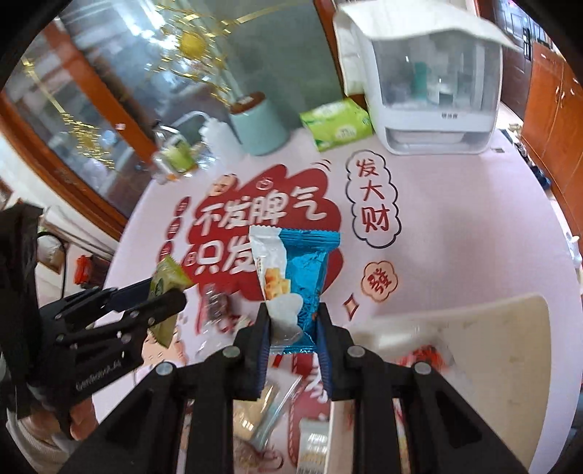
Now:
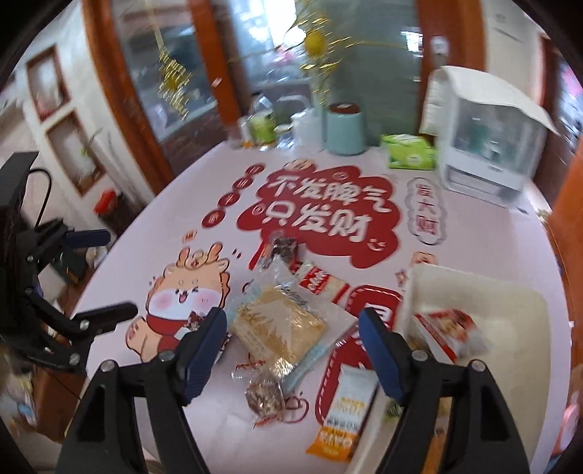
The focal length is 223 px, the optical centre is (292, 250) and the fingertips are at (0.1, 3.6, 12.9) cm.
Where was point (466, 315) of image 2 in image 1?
[435, 350]
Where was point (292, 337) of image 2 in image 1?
[245, 405]
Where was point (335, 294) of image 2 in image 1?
[275, 357]
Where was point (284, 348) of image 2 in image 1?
[242, 414]
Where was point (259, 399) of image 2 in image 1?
[237, 460]
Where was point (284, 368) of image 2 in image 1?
[249, 429]
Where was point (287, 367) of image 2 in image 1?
[251, 427]
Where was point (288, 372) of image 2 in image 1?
[255, 432]
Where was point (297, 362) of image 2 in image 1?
[258, 424]
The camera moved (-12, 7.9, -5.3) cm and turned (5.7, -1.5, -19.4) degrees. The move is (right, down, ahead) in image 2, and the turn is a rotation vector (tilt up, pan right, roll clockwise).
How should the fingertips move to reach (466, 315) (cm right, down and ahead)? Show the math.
Same point in image 1: (435, 350)
Lens distortion: too large to triangulate
Depth: about 20.6 cm
Right of the camera: about 21.7 cm
Down from the camera: about 8.1 cm
Offset = (right, down, depth) - fingertips = (21.7, 8.1, 20.6) - (0.1, 3.6, 12.9) = (21.6, 4.5, 7.7) cm
Between the fingers? no
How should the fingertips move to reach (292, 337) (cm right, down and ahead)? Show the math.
Same point in image 1: (245, 405)
Lens distortion: too large to triangulate
Depth: about 26.5 cm
Right of the camera: about 0.1 cm
Down from the camera: about 10.9 cm
Offset = (right, down, depth) - fingertips = (0.1, 10.9, 26.5) - (0.1, 3.6, 12.9) = (0.0, 7.3, 13.6) cm
Between the fingers? no
